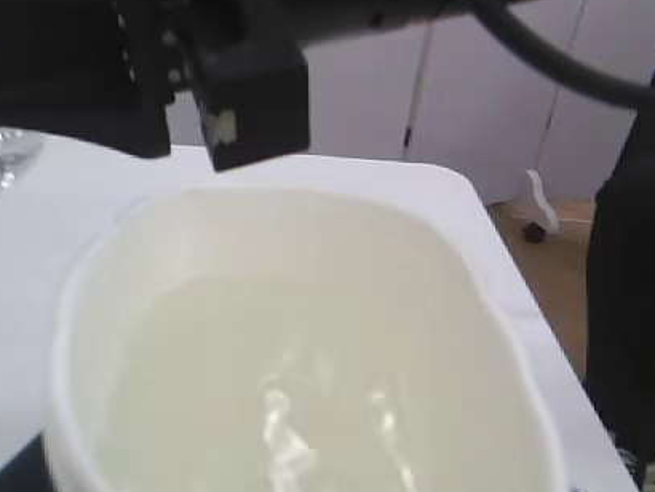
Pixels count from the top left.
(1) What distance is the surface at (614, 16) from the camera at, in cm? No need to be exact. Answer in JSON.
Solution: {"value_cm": 172}
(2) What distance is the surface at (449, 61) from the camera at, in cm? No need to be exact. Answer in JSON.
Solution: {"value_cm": 166}
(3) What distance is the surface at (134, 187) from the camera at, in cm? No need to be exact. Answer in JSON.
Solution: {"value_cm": 47}
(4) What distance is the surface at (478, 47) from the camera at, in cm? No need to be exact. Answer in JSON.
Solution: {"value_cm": 166}
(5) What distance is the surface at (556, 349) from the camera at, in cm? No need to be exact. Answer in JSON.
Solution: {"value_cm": 38}
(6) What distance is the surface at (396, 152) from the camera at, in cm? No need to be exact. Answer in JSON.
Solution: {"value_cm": 174}
